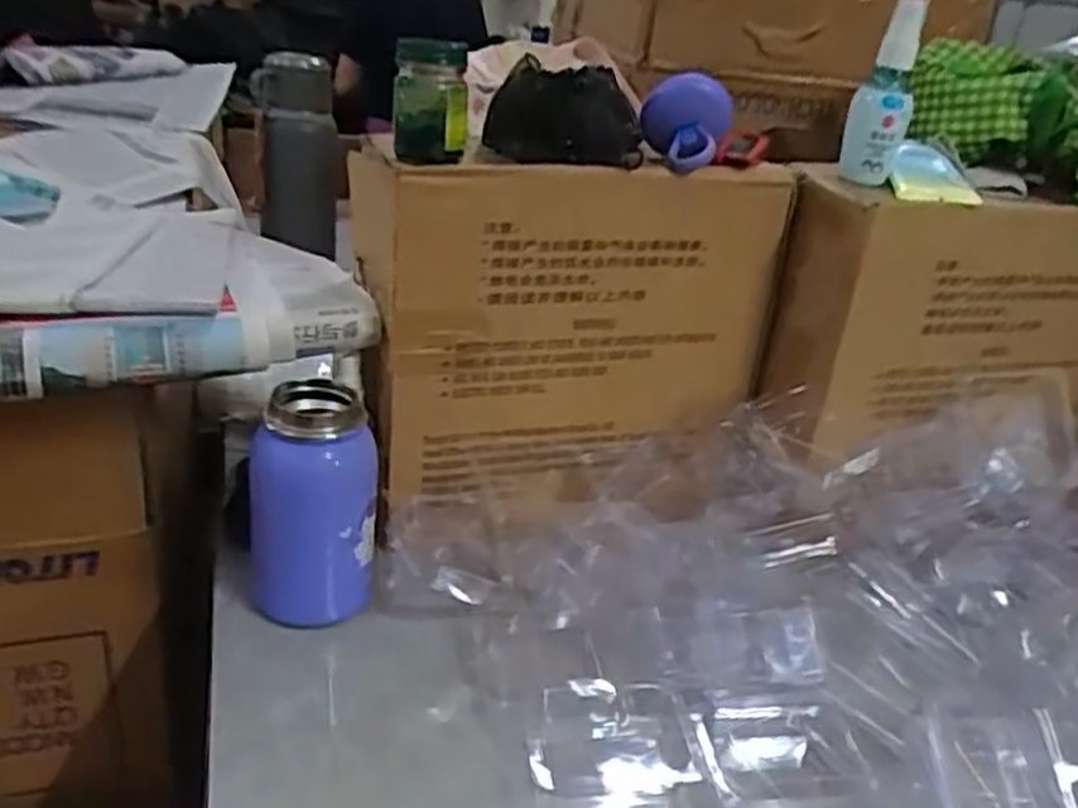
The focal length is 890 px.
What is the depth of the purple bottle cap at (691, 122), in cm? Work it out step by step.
Endpoints: (685, 71), (685, 173)
Physical size ≈ 6.6 cm
Size in the image = 173 − 71 = 102 px
Distance = focal length × physical size / size in the image = 890 × 6.6 / 102 = 57.6 cm
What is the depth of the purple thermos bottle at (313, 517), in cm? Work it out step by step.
Endpoints: (313, 378), (313, 627)
Physical size ≈ 15.1 cm
Size in the image = 627 − 378 = 249 px
Distance = focal length × physical size / size in the image = 890 × 15.1 / 249 = 54.0 cm
